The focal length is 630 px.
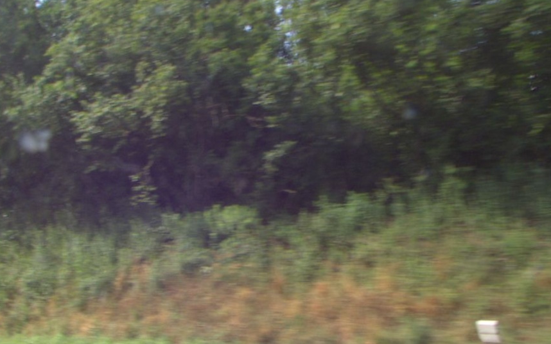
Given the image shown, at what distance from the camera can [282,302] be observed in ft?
40.6

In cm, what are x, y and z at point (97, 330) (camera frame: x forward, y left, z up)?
(1302, 382, -327)

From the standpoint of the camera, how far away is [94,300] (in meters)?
14.3

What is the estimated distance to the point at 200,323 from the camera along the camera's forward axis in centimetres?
1244

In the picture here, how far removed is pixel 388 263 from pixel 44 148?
12090 millimetres

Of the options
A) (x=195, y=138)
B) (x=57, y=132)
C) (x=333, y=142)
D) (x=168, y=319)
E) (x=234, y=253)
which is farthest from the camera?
(x=57, y=132)

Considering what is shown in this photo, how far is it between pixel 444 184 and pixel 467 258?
2824 mm

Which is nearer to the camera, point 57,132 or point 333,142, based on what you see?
point 333,142

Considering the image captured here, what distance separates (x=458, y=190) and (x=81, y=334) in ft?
28.7

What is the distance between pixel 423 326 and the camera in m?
10.7

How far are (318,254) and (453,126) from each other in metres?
4.63

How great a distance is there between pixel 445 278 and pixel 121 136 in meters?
8.98

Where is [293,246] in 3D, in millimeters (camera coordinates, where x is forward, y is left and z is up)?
(14381, -399, -1630)

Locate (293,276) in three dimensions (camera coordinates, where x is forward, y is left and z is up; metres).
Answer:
(13.27, -0.38, -2.11)

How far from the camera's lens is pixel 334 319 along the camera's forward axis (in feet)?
38.4

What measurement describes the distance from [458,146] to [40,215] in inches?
508

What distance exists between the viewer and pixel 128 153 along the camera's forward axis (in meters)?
20.1

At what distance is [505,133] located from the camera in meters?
15.5

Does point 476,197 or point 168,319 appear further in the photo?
point 476,197

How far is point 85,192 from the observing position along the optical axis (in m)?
20.8

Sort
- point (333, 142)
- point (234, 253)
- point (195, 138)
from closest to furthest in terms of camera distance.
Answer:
point (234, 253), point (333, 142), point (195, 138)

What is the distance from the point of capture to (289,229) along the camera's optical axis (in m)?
15.8

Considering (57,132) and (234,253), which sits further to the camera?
(57,132)
